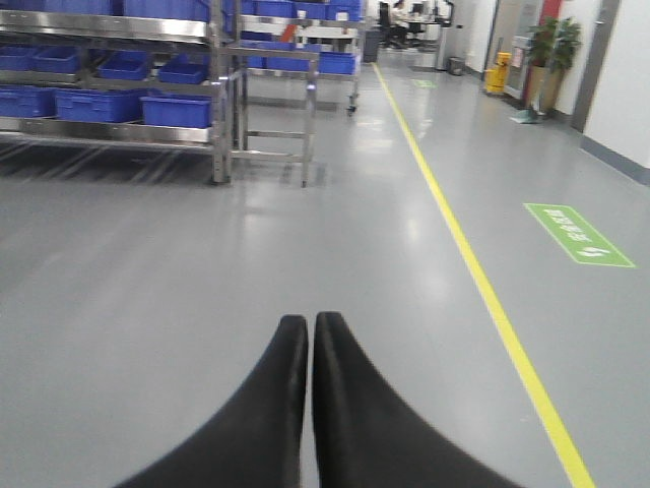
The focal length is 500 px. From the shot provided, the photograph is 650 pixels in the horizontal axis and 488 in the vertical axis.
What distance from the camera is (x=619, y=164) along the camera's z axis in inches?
145.53

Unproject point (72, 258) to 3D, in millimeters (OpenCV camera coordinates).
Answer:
(-985, 147, 2067)

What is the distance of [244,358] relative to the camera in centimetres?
154.9

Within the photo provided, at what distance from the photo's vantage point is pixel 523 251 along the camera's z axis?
7.721ft

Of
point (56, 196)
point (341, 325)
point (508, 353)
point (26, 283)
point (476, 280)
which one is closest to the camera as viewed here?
point (341, 325)

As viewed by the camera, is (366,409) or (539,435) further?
(539,435)

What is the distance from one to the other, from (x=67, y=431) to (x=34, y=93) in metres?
2.115

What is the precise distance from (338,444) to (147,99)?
9.501 ft

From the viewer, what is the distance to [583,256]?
7.683 feet

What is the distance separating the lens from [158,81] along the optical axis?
304.3 cm

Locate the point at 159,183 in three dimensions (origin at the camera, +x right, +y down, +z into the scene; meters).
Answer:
(-0.894, -0.227, 2.925)

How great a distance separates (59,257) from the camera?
6.761 ft

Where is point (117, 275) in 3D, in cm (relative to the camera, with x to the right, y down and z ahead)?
(-76.4, 20.4, 196.4)

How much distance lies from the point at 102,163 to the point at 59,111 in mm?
472

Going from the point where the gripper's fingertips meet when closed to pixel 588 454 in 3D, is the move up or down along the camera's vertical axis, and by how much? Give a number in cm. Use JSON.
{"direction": "down", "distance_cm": 55.9}

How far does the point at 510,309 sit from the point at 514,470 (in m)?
0.760

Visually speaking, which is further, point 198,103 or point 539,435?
point 198,103

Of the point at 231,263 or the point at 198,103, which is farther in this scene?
the point at 198,103

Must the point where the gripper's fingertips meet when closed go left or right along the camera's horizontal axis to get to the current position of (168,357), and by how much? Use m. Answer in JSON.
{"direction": "left", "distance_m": 0.443}

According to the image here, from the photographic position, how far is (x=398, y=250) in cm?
229.2

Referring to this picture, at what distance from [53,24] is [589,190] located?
10.704 ft

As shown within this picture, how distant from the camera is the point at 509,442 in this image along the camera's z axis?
1305mm

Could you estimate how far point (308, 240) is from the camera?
92.32 inches

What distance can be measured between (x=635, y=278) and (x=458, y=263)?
2.472ft

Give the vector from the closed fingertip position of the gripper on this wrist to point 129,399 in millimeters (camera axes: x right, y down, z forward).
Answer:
(-499, 447, 1250)

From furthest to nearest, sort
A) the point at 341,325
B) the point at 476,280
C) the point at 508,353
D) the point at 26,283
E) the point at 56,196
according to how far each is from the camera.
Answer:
the point at 56,196, the point at 476,280, the point at 26,283, the point at 508,353, the point at 341,325

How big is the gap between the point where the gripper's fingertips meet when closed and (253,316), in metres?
1.676
